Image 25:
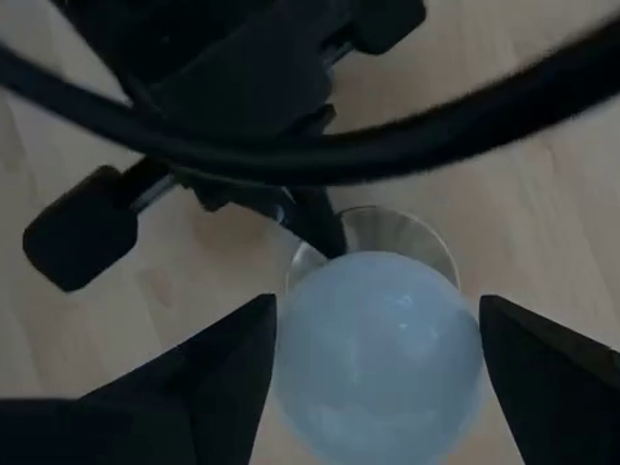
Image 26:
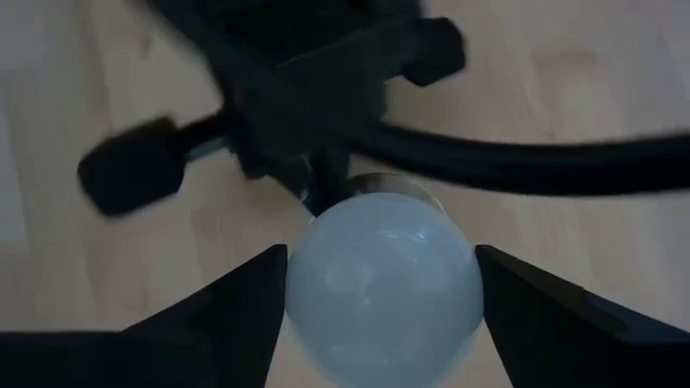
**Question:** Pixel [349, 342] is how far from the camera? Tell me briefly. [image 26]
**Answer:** Pixel [349, 342] appears at a camera distance of 9.5 cm.

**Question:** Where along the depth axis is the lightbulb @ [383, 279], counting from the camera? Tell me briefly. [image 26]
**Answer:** The camera sees the lightbulb @ [383, 279] at a depth of 9.3 cm.

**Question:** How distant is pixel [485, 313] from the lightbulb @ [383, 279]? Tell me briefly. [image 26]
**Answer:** The distance separating the lightbulb @ [383, 279] and pixel [485, 313] is roughly 3.1 cm.

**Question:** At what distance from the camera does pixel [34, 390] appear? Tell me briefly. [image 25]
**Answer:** Pixel [34, 390] sits 27.7 cm from the camera.

